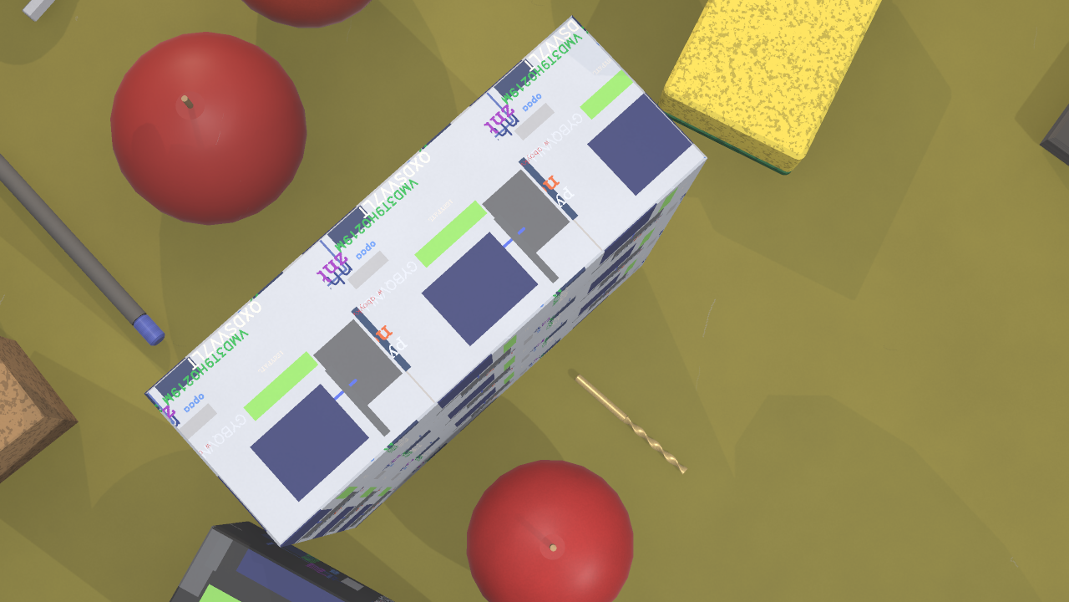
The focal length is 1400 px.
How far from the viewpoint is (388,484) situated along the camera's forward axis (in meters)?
0.546

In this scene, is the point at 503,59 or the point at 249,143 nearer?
the point at 249,143

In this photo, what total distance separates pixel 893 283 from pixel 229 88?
30.4 cm

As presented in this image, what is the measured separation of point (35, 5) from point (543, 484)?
31.8cm

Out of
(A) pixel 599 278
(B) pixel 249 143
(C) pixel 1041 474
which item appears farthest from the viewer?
(C) pixel 1041 474

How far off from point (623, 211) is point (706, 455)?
22.7cm

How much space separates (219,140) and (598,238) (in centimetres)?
20.8

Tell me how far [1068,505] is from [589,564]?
227mm

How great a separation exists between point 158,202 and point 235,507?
0.452 ft

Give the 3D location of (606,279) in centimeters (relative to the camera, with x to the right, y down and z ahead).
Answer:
(2.7, -0.8, 53.1)

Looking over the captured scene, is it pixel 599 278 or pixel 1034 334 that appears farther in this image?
pixel 1034 334

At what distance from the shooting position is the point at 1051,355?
2.073 ft

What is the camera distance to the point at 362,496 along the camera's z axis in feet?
1.615

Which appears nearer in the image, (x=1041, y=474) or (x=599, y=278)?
(x=599, y=278)

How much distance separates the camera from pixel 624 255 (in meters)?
0.497

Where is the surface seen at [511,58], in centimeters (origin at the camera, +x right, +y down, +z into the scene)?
(-1.1, -11.1, 64.5)

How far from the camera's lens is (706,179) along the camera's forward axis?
0.640 meters

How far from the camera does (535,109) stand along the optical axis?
42.7cm

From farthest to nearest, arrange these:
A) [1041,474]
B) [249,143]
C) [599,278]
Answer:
[1041,474]
[249,143]
[599,278]

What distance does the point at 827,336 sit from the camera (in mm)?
631

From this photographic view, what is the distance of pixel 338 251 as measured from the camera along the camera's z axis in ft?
1.378

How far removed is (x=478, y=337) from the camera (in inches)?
16.44

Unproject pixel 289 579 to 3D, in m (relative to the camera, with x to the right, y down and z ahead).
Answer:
(-0.094, 0.106, 0.535)
